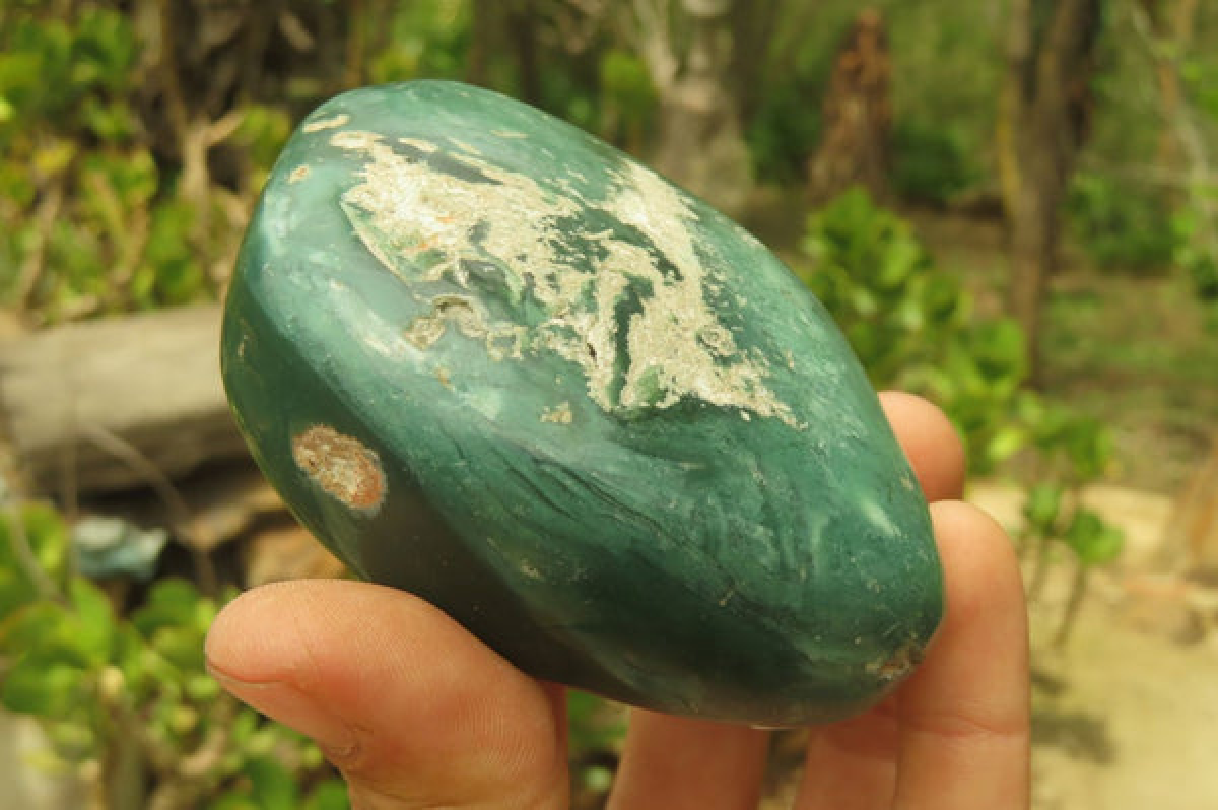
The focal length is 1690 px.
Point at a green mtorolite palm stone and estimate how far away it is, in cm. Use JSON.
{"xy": [575, 411], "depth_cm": 18.2}
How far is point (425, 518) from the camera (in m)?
0.18
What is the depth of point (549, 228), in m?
0.19
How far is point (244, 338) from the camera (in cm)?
18.7
